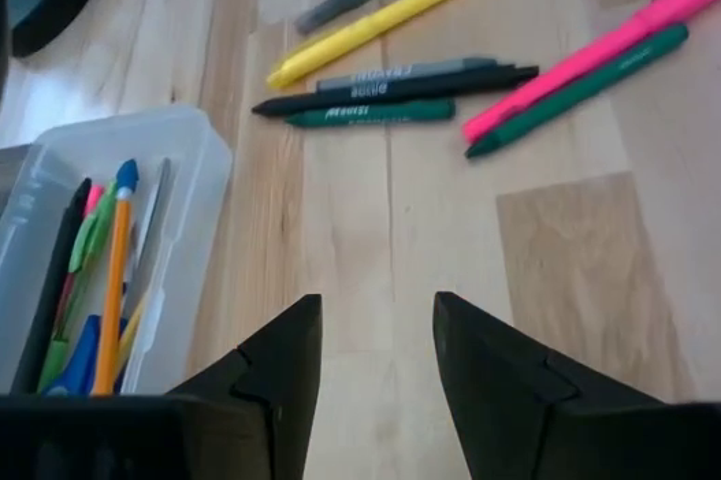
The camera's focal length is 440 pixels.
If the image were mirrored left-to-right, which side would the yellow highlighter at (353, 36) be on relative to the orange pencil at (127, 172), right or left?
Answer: left
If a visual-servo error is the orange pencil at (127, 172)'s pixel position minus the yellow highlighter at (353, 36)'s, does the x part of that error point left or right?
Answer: left
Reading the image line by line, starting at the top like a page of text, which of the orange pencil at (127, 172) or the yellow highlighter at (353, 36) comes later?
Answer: the orange pencil
